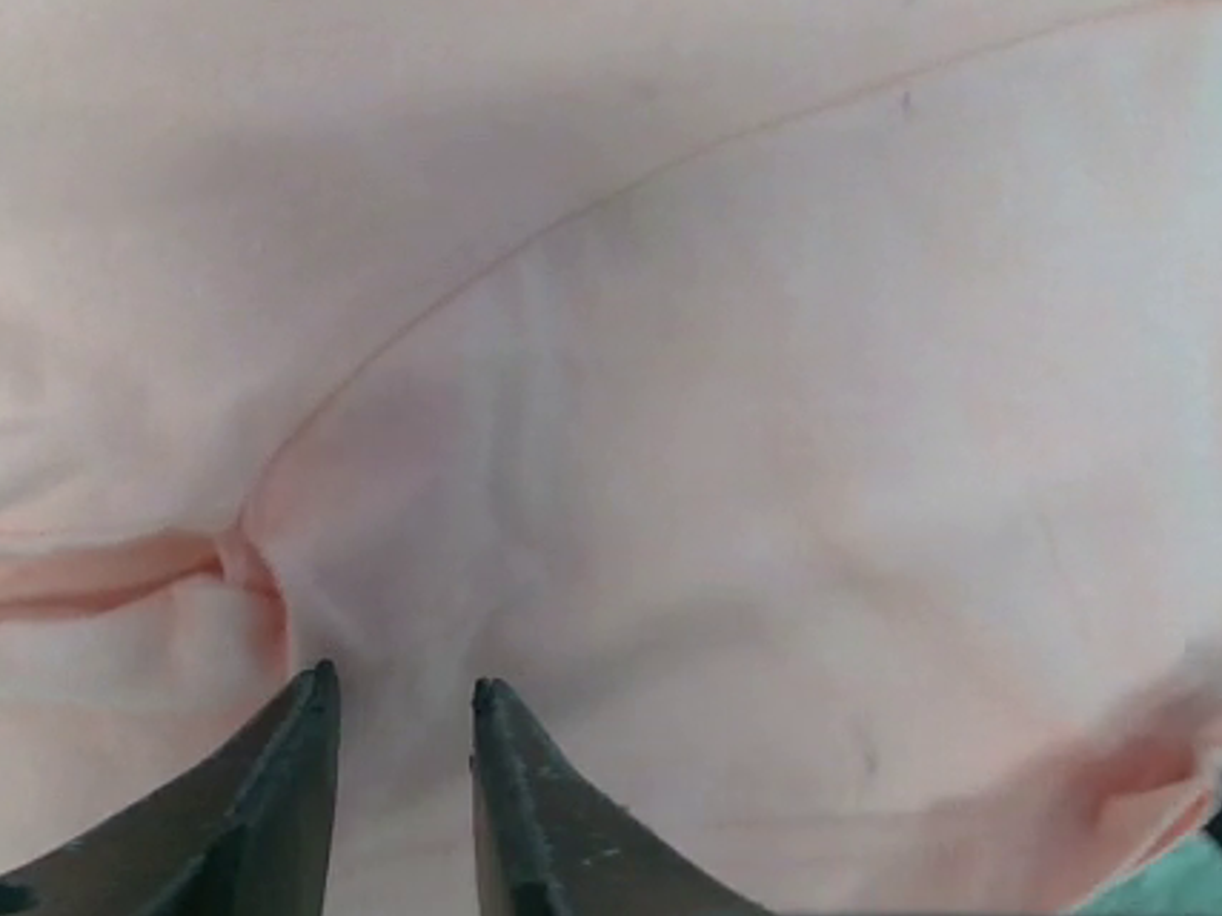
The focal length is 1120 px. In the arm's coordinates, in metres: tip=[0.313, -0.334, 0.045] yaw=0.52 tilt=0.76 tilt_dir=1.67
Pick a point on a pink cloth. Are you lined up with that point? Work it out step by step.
Pink cloth: pixel (774, 319)
Spot straight below the gripper: (366, 667)
Error right in the picture: about 0.067 m
Error up in the picture: about 0.051 m
Picture right, in the arm's axes = (cos(yaw), sin(yaw)) = (cos(0.52), sin(0.52)) = (0.868, 0.497)
Picture up, in the arm's axes = (-sin(yaw), cos(yaw)) = (-0.497, 0.868)
Move = error right * picture right + error up * picture up = 0.067 * (0.868, 0.497) + 0.051 * (-0.497, 0.868) = (0.033, 0.078) m
New position = tip + move = (0.313, -0.334) + (0.033, 0.078) = (0.346, -0.256) m
Distance to move = sqrt(0.033^2 + 0.078^2) = 0.085 m
Lined up (within 0.02 m)? 0.085 >= 0.02, so no
